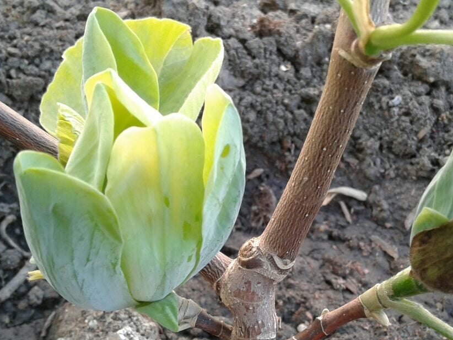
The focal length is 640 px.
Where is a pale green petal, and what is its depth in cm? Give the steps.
Pixel: (158, 203)
Opposite edges: (155, 300), (162, 118)
Size in pixels = √((162 − 155)² + (300 − 118)²) = 182 px
True size ≈ 5.1 cm
Depth = focal length × true size / size in pixels = 640 × 5.1 / 182 = 17.9 cm
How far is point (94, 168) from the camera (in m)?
0.182
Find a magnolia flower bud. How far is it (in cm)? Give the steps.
Pixel: (133, 166)
Opposite edges: (110, 309), (155, 19)
Size in pixels = √((155 − 110)² + (309 − 19)²) = 293 px
True size ≈ 8.6 cm
Depth = focal length × true size / size in pixels = 640 × 8.6 / 293 = 18.8 cm
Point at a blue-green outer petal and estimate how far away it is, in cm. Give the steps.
Pixel: (70, 233)
Opposite edges: (26, 151), (113, 309)
Size in pixels = √((113 − 26)² + (309 − 151)²) = 180 px
True size ≈ 5.1 cm
Depth = focal length × true size / size in pixels = 640 × 5.1 / 180 = 18.1 cm
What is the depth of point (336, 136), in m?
0.217
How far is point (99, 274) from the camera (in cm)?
19.0
